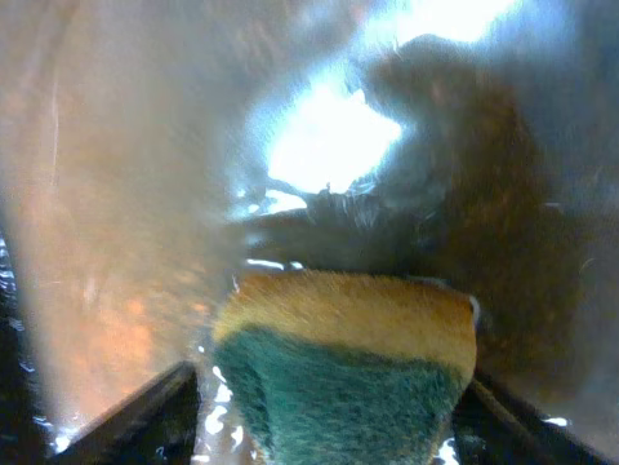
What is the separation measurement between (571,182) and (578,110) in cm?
1.4

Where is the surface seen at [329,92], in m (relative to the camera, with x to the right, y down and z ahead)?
(0.004, -0.030, 0.090)

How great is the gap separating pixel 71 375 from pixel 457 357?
0.118 m

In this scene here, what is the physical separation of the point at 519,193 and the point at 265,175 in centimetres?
5.6

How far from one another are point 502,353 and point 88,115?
116mm

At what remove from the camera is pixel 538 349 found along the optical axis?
93mm

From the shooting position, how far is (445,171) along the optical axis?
0.088 metres

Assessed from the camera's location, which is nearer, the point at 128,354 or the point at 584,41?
the point at 584,41

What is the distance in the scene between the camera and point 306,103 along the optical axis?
0.092 m

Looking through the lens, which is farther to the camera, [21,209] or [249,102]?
[21,209]

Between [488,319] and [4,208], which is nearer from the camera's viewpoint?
[488,319]

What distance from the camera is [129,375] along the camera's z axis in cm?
12.6

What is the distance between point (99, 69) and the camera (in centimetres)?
10.3

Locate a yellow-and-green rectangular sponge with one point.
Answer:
[347, 349]

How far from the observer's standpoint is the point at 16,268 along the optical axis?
123 mm

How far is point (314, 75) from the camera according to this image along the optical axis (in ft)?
0.295

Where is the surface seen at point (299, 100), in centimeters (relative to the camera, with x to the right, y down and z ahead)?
(-0.2, -2.9, 9.2)

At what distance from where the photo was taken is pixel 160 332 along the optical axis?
0.392ft
